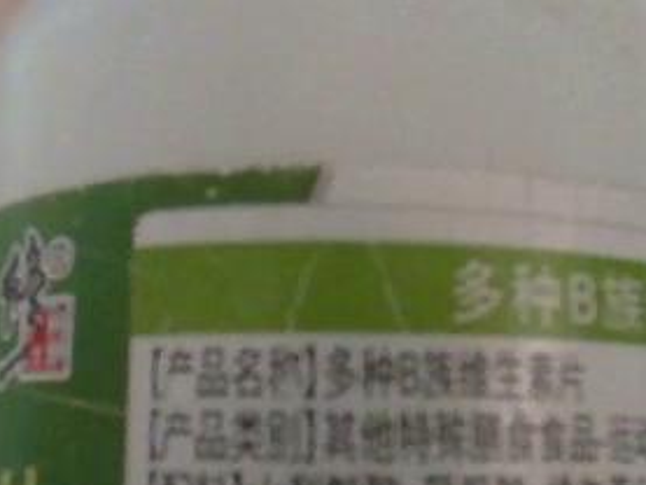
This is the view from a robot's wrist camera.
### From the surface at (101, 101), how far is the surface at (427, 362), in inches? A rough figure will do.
1

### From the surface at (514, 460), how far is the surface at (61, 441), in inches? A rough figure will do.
1

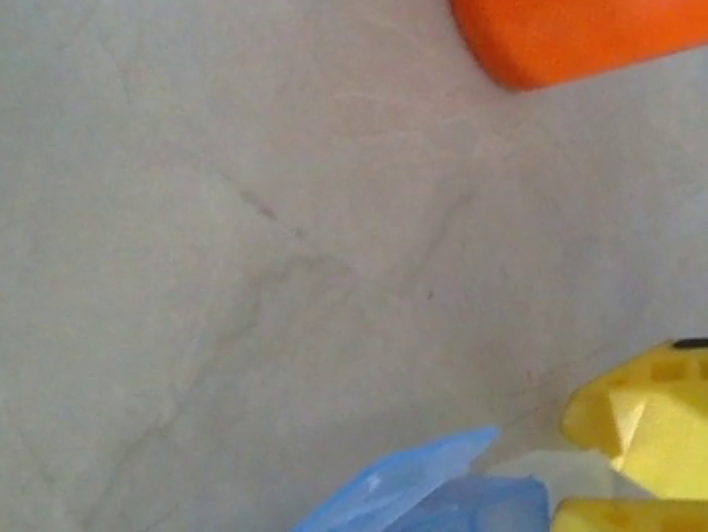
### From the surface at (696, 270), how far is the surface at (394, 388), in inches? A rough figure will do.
7

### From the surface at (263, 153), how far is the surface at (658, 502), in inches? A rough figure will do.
4

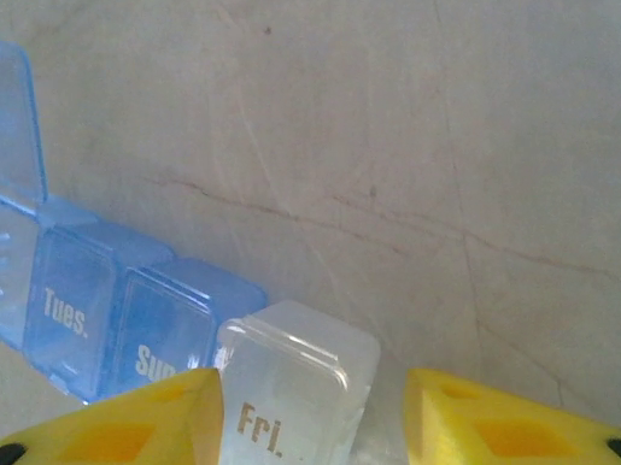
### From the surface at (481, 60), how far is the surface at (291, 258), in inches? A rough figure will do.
2

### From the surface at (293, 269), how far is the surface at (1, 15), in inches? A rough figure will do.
5

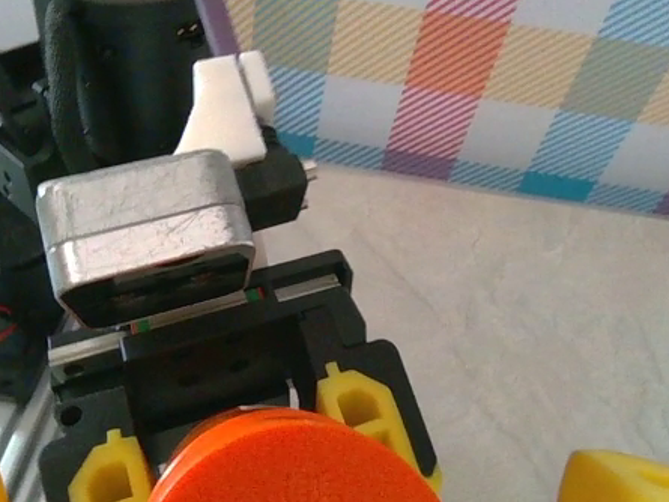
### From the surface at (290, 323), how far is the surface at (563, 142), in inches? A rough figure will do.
25

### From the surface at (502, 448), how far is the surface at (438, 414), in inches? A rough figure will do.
2

